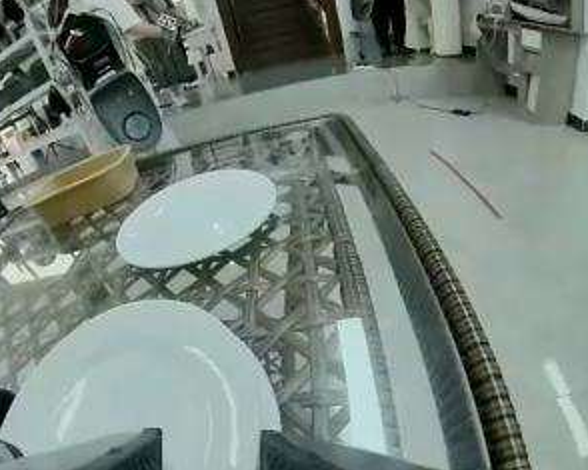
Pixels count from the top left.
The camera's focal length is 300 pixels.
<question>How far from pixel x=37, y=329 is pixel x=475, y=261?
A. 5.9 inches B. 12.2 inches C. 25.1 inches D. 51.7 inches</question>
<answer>D.</answer>
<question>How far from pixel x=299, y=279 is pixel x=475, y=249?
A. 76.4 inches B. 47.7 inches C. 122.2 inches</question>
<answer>B.</answer>
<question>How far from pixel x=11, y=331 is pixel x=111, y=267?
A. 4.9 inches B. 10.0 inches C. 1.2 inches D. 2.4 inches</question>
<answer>A.</answer>
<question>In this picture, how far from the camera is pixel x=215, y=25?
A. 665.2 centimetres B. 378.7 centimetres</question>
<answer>B.</answer>
